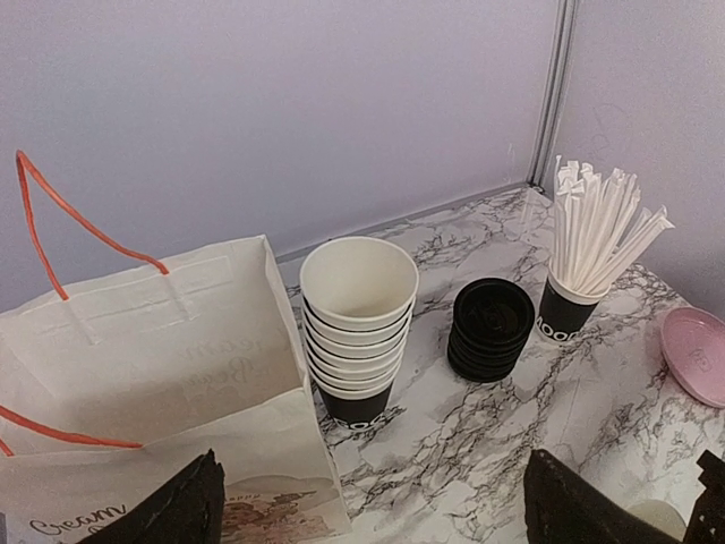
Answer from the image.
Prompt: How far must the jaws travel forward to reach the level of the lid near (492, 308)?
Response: 29.8 centimetres along the approach axis.

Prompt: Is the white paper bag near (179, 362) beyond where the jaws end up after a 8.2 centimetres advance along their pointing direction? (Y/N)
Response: Y.

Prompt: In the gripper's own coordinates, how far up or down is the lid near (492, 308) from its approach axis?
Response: The TCP, moving up or down in the tool frame to center on the lid near (492, 308), needs to go 11.3 centimetres down.

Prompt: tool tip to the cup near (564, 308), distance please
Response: The cup near (564, 308) is 41.9 centimetres away.

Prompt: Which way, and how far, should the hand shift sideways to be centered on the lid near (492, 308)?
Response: It's 13.4 centimetres right.

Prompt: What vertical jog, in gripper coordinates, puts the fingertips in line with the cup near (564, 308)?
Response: The TCP, moving up or down in gripper coordinates to center on the cup near (564, 308), needs to go 12.6 centimetres down.

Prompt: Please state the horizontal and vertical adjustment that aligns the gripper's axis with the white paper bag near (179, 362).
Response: Move the gripper 13.8 centimetres left and 7.0 centimetres down.

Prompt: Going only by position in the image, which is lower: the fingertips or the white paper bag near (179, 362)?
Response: In the image, the fingertips appear lower than the white paper bag near (179, 362).

